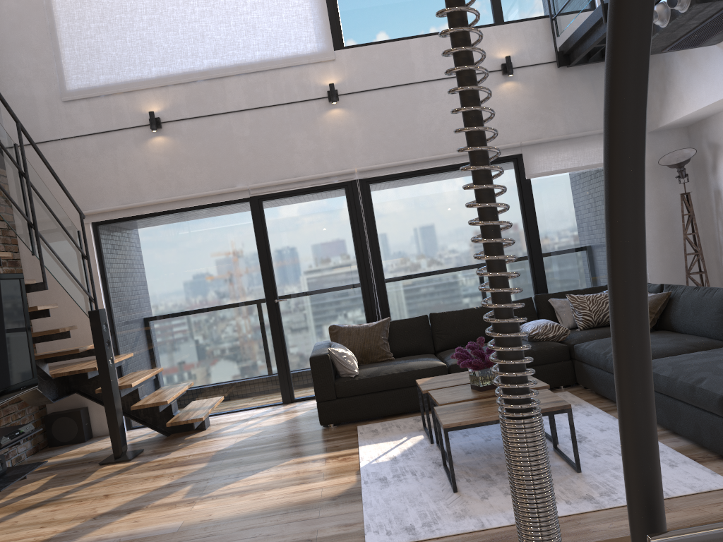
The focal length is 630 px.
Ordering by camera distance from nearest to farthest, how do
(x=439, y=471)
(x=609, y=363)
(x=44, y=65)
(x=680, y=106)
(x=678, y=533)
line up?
(x=678, y=533) < (x=439, y=471) < (x=609, y=363) < (x=680, y=106) < (x=44, y=65)

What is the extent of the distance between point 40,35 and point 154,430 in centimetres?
388

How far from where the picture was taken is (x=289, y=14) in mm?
5998

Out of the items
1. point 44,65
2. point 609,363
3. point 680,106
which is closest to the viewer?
point 609,363

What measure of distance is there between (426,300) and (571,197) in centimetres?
175

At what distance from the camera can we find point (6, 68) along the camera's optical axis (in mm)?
5955

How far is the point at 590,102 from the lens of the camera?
6.09 m

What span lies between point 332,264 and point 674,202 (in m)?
3.41

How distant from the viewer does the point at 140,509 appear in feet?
12.1

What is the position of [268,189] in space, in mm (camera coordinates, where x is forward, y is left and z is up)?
(6019, 893, 877)

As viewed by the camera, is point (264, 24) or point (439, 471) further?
point (264, 24)

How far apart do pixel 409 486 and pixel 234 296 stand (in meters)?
3.29

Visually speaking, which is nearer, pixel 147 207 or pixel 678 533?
pixel 678 533

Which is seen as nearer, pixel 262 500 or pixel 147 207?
pixel 262 500

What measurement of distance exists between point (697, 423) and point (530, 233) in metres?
3.20

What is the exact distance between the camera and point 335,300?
615 centimetres

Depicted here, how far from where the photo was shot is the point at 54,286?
19.7 ft

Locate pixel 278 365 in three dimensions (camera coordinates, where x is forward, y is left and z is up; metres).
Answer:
(6.11, 0.81, -0.83)

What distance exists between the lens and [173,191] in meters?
6.01

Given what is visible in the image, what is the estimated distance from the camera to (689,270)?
5.90 m

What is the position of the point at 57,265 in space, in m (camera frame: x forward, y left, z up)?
(4.60, 2.23, 0.11)

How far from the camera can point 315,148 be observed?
6.03 meters

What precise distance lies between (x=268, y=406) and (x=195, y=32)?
12.0ft
